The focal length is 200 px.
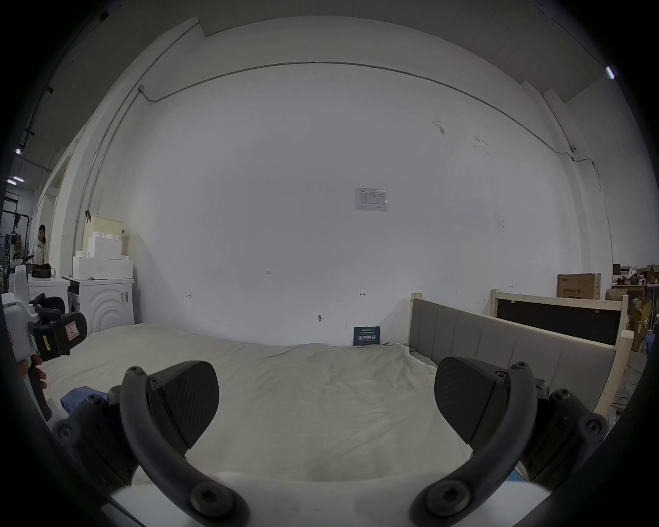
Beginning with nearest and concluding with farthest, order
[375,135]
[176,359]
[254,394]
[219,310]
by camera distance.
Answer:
[254,394], [176,359], [219,310], [375,135]

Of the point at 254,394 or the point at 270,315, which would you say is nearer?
the point at 254,394

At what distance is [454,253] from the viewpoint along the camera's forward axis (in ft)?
4.154

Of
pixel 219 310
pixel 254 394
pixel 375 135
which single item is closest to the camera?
pixel 254 394

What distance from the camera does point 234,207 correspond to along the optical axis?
4.053ft

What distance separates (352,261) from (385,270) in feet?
0.749

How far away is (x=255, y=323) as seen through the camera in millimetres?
1199

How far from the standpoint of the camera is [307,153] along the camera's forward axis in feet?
4.169

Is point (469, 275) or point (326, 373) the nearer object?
point (326, 373)

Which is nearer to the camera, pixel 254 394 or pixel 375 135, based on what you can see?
pixel 254 394

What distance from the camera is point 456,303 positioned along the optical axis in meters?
1.249

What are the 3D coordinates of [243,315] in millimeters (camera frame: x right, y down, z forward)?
(-579, 345, 1199)

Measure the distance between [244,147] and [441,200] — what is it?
5.189 ft

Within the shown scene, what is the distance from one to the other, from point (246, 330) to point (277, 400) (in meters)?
0.730

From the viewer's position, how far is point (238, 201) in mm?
1238

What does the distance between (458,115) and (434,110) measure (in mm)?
325

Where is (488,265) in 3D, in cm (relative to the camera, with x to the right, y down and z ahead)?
(131.8, 1.3, 127.0)

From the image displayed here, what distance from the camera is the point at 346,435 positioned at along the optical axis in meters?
0.408

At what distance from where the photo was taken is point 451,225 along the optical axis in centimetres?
127.6

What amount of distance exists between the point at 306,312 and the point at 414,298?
69.7 cm

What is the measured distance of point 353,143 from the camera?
1284 millimetres

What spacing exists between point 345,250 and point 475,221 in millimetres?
1126

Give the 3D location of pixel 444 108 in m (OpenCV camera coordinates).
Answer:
(1.183, -1.594, 1.342)
